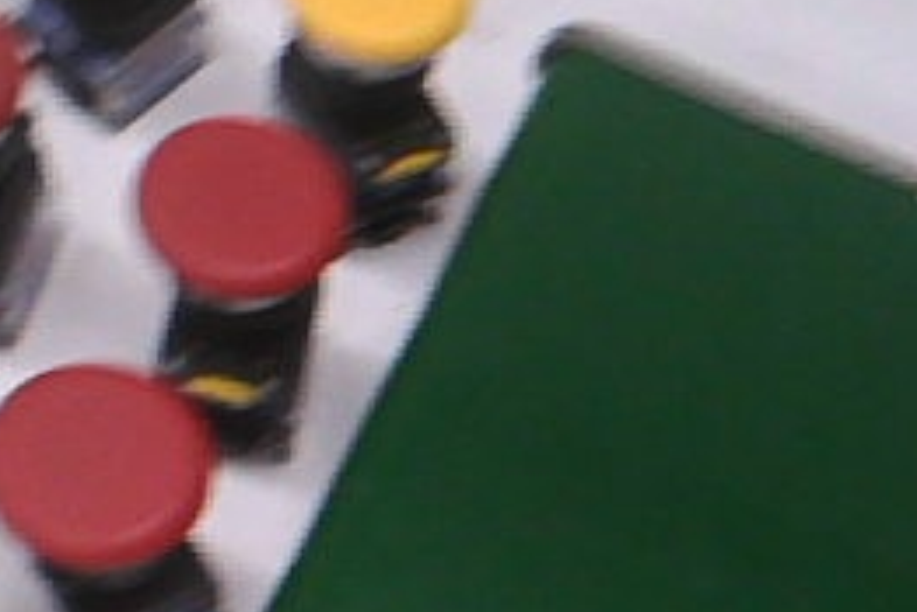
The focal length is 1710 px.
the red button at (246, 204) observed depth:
31 cm
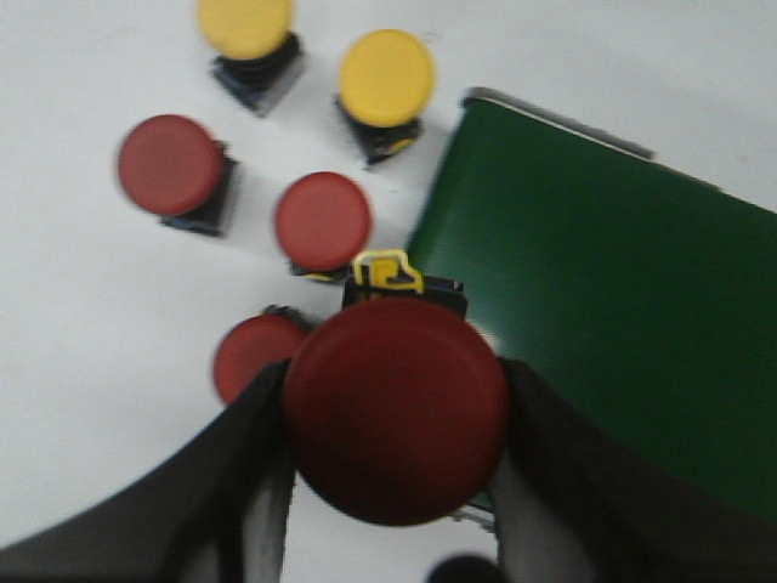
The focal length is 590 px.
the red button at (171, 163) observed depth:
22 cm
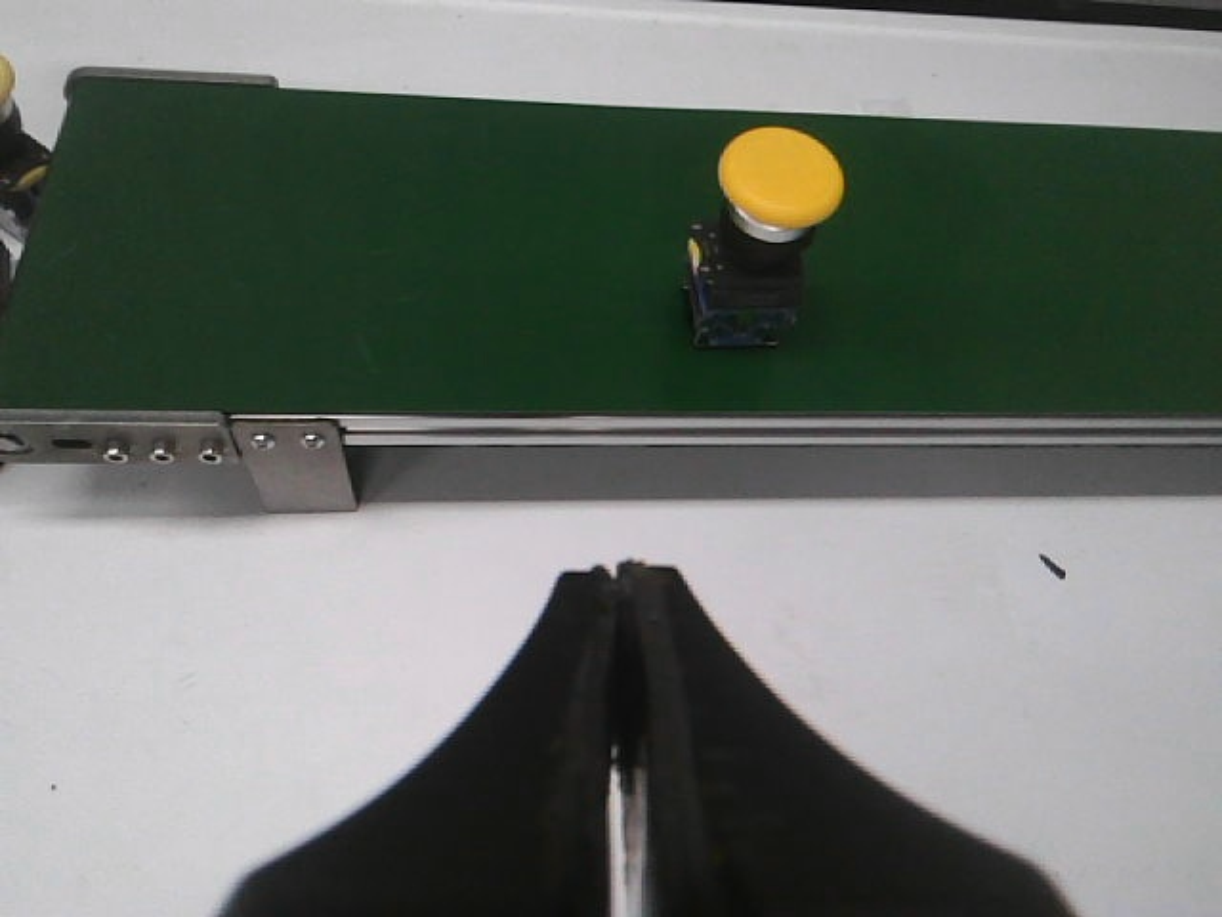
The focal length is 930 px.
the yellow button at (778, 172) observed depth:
29 cm
